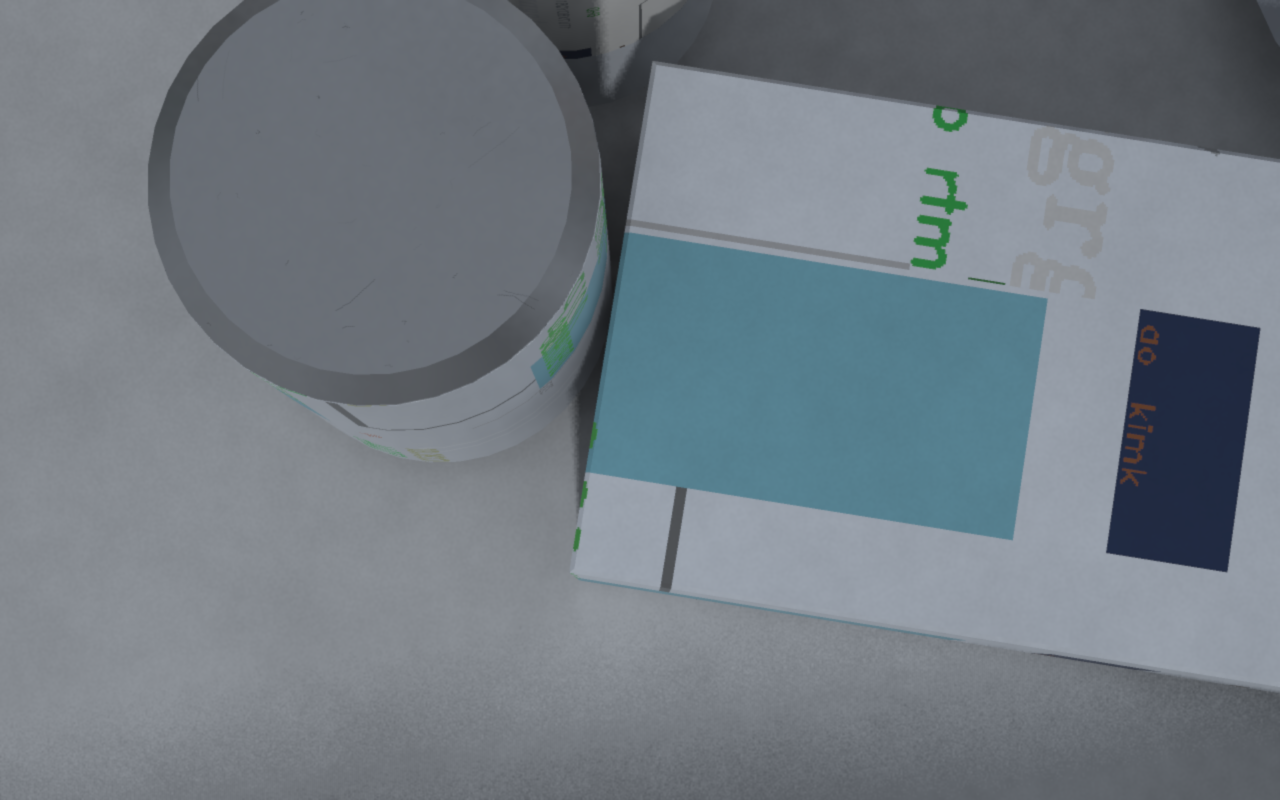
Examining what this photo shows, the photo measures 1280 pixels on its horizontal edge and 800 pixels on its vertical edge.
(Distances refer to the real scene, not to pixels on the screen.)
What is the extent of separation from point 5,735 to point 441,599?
0.088 m

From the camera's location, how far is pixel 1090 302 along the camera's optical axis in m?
0.390

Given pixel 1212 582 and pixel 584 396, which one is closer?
pixel 1212 582

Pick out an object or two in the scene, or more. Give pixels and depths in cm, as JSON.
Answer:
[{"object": "can", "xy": [389, 216], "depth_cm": 33.3}]

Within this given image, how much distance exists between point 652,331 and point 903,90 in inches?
3.88

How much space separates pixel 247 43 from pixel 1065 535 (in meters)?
0.156

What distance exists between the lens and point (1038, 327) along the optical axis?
390 mm

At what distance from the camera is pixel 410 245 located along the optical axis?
1.091 feet

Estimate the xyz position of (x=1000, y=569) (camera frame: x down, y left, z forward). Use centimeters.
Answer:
(2.8, -6.0, 38.6)

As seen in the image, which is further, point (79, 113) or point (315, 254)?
point (79, 113)

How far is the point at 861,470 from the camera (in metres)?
0.388

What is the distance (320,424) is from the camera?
17.82 inches

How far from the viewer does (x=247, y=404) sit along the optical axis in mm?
453

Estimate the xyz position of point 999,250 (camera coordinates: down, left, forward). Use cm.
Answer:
(-2.5, -6.1, 39.1)

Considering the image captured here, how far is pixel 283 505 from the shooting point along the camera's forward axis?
0.451m

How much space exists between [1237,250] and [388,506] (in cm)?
16.8

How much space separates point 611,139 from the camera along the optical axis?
45.8cm

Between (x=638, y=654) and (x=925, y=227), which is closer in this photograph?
(x=925, y=227)
